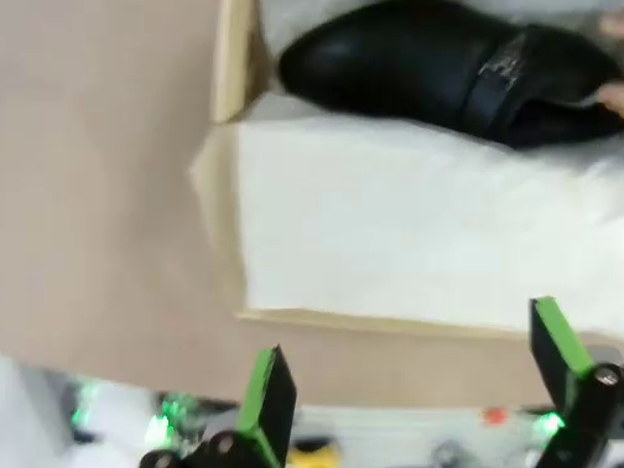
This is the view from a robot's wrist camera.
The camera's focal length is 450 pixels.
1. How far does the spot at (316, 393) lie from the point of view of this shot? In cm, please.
approximately 50.1cm
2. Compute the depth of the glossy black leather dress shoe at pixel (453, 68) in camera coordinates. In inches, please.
approximately 9.7in
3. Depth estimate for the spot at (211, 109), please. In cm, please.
approximately 37.7cm
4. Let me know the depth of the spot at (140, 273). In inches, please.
approximately 18.0in
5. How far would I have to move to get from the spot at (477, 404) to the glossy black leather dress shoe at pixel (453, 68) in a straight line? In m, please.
approximately 0.410m
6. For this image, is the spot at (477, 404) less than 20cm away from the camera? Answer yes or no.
no
